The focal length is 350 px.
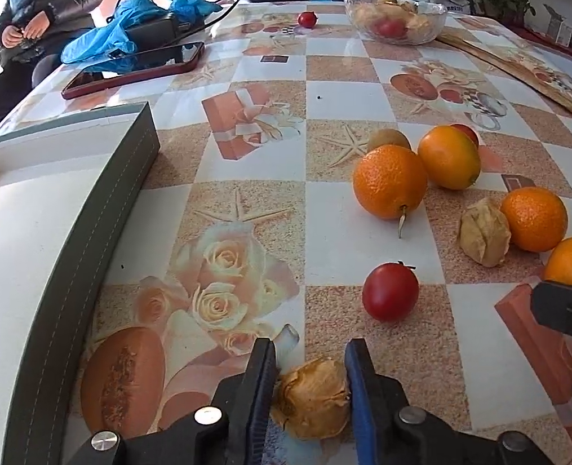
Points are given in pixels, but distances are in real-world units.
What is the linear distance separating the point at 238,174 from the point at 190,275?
0.225ft

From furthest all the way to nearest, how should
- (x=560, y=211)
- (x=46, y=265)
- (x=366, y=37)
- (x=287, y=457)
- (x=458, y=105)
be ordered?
(x=366, y=37)
(x=458, y=105)
(x=46, y=265)
(x=560, y=211)
(x=287, y=457)

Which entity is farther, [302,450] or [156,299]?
[156,299]

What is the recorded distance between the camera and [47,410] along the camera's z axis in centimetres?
9.5

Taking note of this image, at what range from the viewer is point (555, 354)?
11.3cm

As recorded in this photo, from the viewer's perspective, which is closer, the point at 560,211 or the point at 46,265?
the point at 560,211

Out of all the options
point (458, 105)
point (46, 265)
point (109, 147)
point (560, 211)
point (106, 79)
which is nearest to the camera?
point (560, 211)

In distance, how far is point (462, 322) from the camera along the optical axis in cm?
12.8

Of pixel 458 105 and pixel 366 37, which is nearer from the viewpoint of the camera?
pixel 458 105

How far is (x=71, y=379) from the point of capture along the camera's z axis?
0.382 feet

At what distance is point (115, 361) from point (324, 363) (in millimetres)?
87

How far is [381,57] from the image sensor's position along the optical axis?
0.312m

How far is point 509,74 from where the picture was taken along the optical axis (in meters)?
0.311

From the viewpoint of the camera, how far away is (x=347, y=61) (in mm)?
302

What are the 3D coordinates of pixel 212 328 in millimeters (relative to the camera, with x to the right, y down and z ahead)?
(-30, 38, 133)

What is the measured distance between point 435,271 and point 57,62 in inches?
52.99

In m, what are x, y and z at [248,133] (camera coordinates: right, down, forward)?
(-0.025, -0.065, 0.220)

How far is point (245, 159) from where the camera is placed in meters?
0.202

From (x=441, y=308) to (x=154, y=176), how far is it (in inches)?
6.84

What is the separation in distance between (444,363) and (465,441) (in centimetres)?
5.7

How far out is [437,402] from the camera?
108 millimetres

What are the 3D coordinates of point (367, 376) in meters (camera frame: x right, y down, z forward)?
(0.023, 0.041, 0.091)

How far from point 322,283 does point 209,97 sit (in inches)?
7.55
